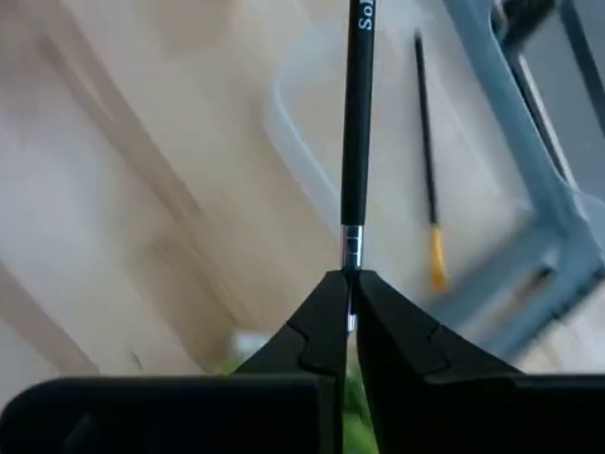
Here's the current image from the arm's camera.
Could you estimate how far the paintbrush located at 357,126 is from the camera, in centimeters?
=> 9.8 centimeters
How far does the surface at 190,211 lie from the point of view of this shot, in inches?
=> 10.1 inches
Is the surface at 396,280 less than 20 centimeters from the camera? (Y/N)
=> N
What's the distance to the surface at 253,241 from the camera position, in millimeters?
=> 271 millimeters
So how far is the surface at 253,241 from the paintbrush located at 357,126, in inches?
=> 7.1 inches
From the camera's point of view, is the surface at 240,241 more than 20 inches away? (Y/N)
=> N
